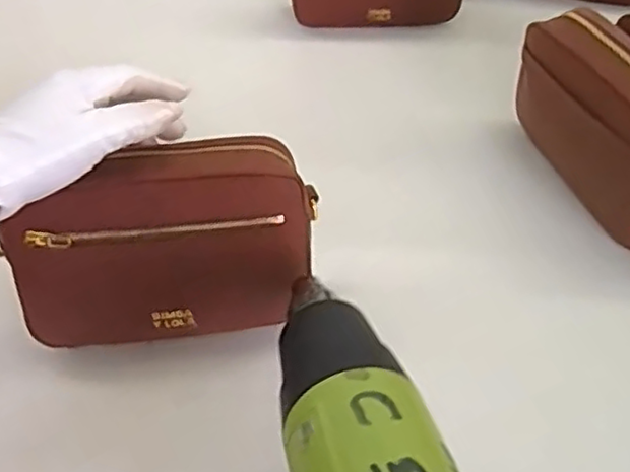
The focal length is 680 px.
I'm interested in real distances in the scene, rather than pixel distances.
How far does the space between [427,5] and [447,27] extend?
3.7cm

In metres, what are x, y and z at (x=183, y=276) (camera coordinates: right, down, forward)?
(-0.085, 0.026, 0.441)

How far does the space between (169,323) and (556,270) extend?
30.0 centimetres

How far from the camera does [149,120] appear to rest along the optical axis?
403 mm

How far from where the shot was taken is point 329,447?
0.281 metres

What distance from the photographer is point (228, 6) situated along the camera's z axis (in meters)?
0.757

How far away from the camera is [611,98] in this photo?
50.4cm

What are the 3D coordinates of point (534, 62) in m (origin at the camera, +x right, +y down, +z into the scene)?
(0.185, -0.146, 0.571)

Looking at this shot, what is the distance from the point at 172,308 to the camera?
17.77 inches

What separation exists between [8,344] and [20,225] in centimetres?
10.9

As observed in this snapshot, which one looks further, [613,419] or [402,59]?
[402,59]

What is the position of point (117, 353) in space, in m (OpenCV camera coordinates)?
(-0.135, 0.080, 0.466)

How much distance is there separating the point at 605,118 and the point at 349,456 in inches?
14.16

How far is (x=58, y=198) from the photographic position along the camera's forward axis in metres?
0.409

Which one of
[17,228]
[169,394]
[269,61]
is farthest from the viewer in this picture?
[269,61]

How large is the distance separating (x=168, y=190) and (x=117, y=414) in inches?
5.96

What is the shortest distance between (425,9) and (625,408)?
0.472 metres

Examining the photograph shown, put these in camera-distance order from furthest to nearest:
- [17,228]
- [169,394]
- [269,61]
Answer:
[269,61] > [169,394] > [17,228]

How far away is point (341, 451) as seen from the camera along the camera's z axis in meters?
0.276

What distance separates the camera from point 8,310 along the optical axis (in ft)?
1.596

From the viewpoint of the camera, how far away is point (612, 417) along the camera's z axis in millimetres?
456

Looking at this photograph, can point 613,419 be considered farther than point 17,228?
Yes
